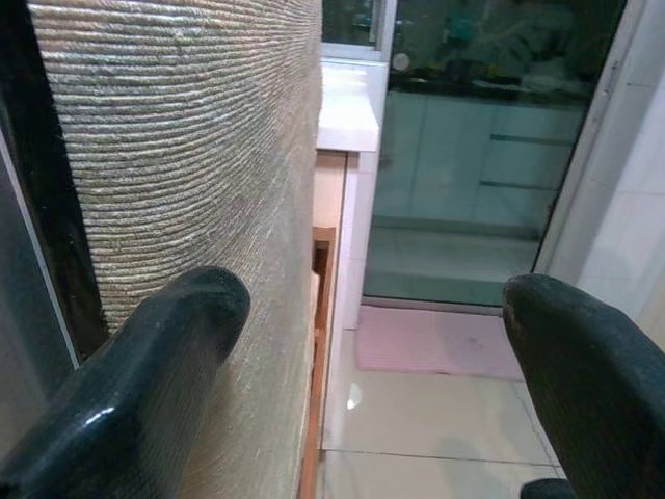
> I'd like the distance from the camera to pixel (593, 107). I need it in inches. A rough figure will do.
around 47 in
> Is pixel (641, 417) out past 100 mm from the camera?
no
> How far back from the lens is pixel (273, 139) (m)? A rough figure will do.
around 0.15 m
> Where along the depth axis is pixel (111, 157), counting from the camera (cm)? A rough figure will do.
around 8 cm
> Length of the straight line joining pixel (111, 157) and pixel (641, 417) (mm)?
around 99 mm
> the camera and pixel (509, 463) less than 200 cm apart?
yes
